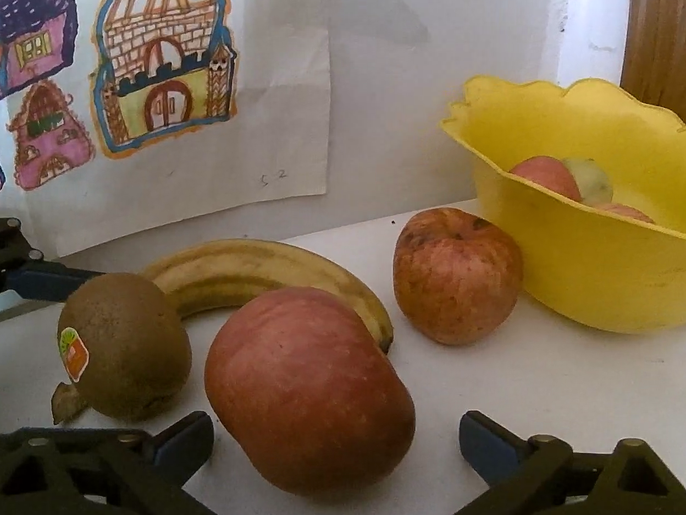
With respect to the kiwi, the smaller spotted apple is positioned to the right in the frame.
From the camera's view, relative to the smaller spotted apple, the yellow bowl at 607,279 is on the right.
